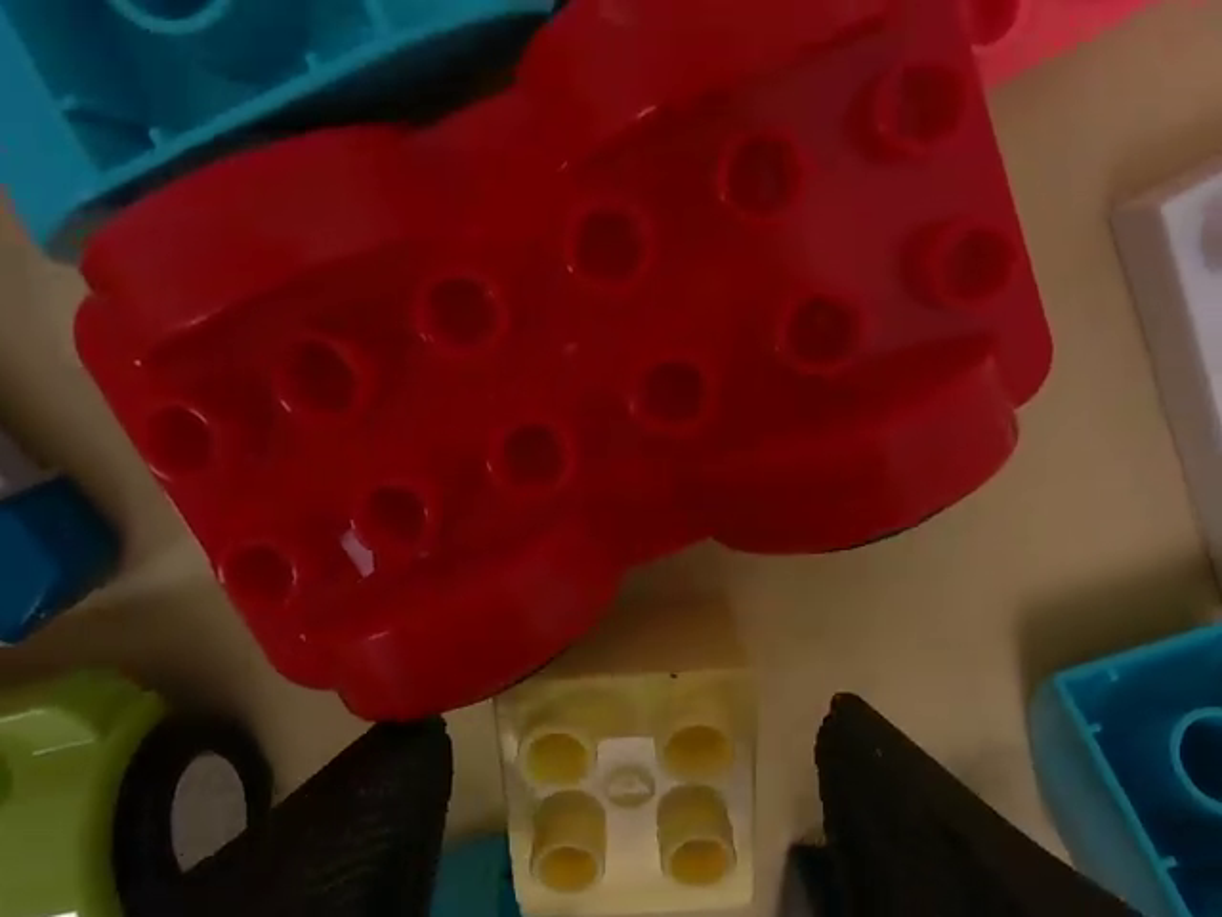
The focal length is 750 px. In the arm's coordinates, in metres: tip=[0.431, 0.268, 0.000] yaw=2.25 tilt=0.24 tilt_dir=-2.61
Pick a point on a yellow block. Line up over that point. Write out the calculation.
Yellow block: pixel (625, 719)
Spot straight below the gripper: (631, 736)
Gap right in the picture ≈ -0.001 m
Gap up in the picture ≈ 0.005 m
Picture right, in the arm's axes = (cos(yaw), sin(yaw)) = (cos(2.25), sin(2.25)) = (-0.628, 0.778)
Picture up, in the arm's axes = (-sin(yaw), cos(yaw)) = (-0.778, -0.628)
Move = gap right × picture right + gap up × picture up = -0.001 × (-0.628, 0.778) + 0.005 × (-0.778, -0.628) = (-0.003, -0.004) m
Goal = tip + move = (0.431, 0.268) + (-0.003, -0.004) = (0.428, 0.264) m
Length of the move = √((-0.003)² + (-0.004)²) = 0.005 m
Lined up already (within 0.02 m)? 0.005 < 0.02, so yes
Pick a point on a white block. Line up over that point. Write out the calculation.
White block: pixel (1184, 306)
Spot straight below the gripper: (631, 736)
Gap right in the picture ≈ 0.070 m
Gap up in the picture ≈ 0.053 m
Picture right, in the arm's axes = (cos(yaw), sin(yaw)) = (cos(2.25), sin(2.25)) = (-0.628, 0.778)
Picture up, in the arm's axes = (-sin(yaw), cos(yaw)) = (-0.778, -0.628)
Move = gap right × picture right + gap up × picture up = 0.070 × (-0.628, 0.778) + 0.053 × (-0.778, -0.628) = (-0.085, 0.021) m
Goal = tip + move = (0.431, 0.268) + (-0.085, 0.021) = (0.346, 0.289) m
Length of the move = √((-0.085)² + 0.021²) = 0.088 m
Lined up already (within 0.02 m)? 0.088 ≥ 0.02, so no
